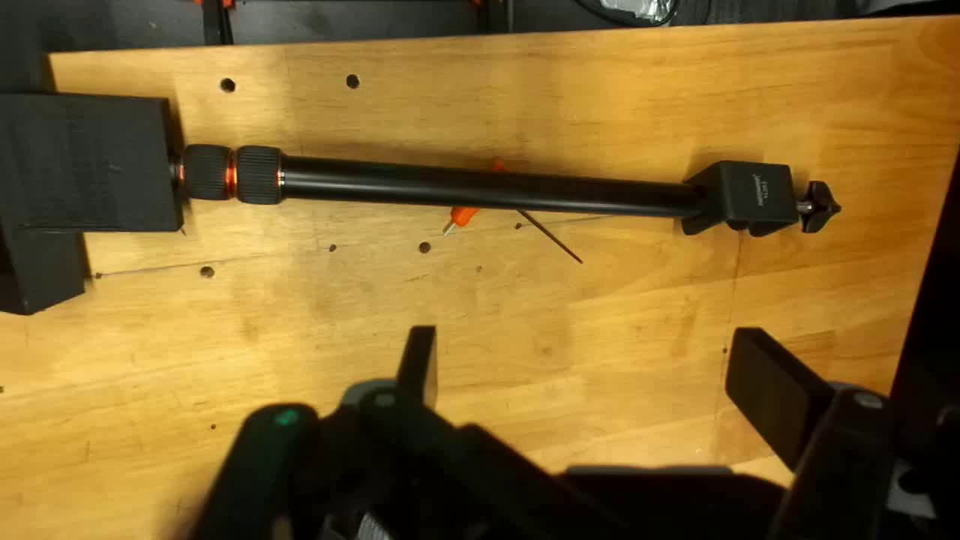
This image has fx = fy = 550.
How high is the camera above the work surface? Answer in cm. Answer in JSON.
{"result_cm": 40.9}
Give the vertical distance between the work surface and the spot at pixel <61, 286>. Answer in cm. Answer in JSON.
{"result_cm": 2.7}
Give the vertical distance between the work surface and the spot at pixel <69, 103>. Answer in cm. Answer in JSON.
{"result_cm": 4.1}
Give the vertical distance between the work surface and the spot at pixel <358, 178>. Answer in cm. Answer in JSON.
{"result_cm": 4.2}
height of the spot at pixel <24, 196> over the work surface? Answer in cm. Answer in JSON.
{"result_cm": 4.5}
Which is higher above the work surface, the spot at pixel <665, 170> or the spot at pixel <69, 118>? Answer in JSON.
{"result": "spot at pixel <69, 118>"}
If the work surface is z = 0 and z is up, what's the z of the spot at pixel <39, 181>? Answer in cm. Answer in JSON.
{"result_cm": 4.5}
